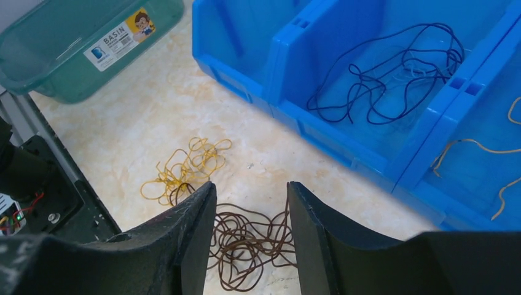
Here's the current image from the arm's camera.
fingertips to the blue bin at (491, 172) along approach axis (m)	0.07
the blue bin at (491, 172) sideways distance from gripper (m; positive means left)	-0.23
